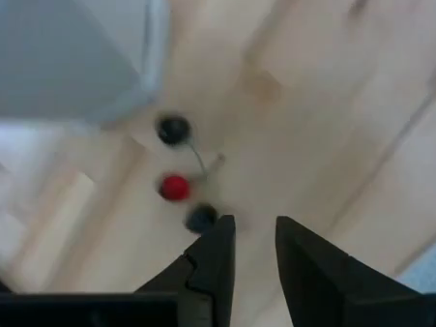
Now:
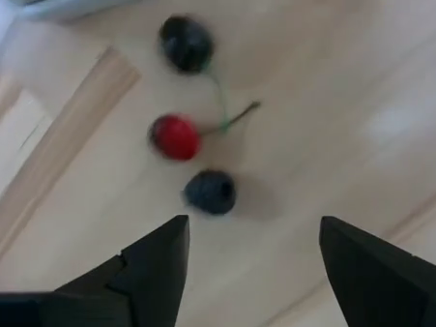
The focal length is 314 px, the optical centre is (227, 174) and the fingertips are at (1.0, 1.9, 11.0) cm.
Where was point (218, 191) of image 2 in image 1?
[204, 217]
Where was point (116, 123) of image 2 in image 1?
[137, 183]
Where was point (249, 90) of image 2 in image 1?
[217, 150]
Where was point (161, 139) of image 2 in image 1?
[164, 189]
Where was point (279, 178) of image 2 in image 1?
[244, 203]
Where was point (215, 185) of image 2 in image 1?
[204, 214]
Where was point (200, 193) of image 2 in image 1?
[195, 221]
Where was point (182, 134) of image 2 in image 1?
[178, 183]
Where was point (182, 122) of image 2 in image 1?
[177, 175]
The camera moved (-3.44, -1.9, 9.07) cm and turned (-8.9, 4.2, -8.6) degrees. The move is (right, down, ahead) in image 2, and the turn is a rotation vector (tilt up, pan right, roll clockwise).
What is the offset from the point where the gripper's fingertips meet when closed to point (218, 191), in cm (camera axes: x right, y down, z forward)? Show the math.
In image 1: (204, 217)
Lens distortion: small
Without the rotation = (204, 217) rotated by (8.9, -4.2, 8.6) degrees = (178, 163)
Disparity in x = 178 - 218 = -40 px
Pixels from centre = 178 - 227 = -49 px
Depth = (focal length * move right - pixels from centre * move ahead) / disparity = (314 * (-3.44) - (-49) * 9.07) / (-40) = (-1080.16 - (-444.43)) / (-40) = -635.73 / (-40) = 15.9 cm
Right of the camera = (x - centre x) * depth / focal length = (218 - 227) * 15.9 / 314 = -0.5 cm
Down from the camera = (y - centre y) * depth / focal length = (191 - 174) * 15.9 / 314 = 0.9 cm
From the fingertips = (right, down, depth) - fingertips = (-0.5, 0.9, 15.9) - (1.0, 1.9, 11.0) = (-1.5, -1.0, 4.9) cm
Is that point where the fingertips would close? no
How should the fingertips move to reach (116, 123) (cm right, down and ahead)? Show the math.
In image 1: (137, 183)
Lens distortion: small
Without the rotation = (137, 183) rotated by (8.9, -4.2, 8.6) degrees = (114, 118)
Disparity in y = 118 - 123 = -5 px, too small to triangulate
Estimated depth: about 18.9 cm
Right of the camera = (x - centre x) * depth / focal length = (116 - 227) * 18.9 / 314 = -6.7 cm
Down from the camera = (y - centre y) * depth / focal length = (123 - 174) * 18.9 / 314 = -3.1 cm
From the fingertips = (right, down, depth) - fingertips = (-6.7, -3.1, 18.9) - (1.0, 1.9, 11.0) = (-7.7, -5.0, 7.9) cm
Is that point where the fingertips would close? no
